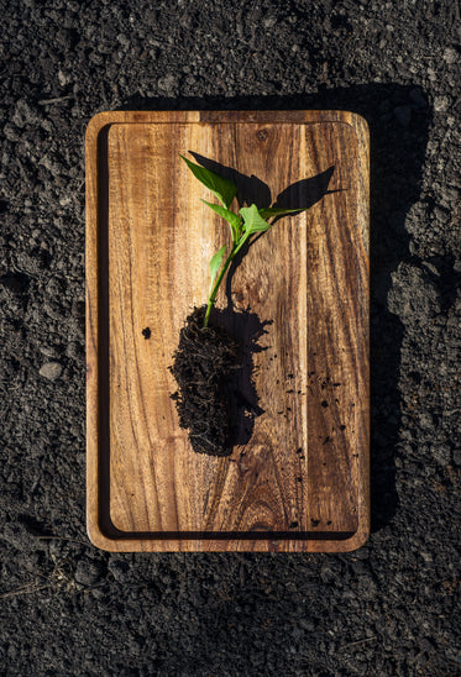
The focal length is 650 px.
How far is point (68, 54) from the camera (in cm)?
53.5
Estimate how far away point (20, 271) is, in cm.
53.9
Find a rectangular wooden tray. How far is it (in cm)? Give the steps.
Position in the image: (276, 285)
Edges: (224, 111), (231, 549)
Size in the image = sqrt((231 - 224)^2 + (549 - 111)^2) = 438 px
Actual size ≈ 33.8 cm
Depth = focal length * actual size / size in the image = 650 * 33.8 / 438 = 50.2 cm
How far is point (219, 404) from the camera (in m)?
0.486
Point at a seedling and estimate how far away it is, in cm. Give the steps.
Position in the image: (236, 224)
Edges: (205, 327), (232, 182)
Size in the image = sqrt((232 - 205)^2 + (327 - 182)^2) = 147 px
Actual size ≈ 10.7 cm
Depth = focal length * actual size / size in the image = 650 * 10.7 / 147 = 47.3 cm
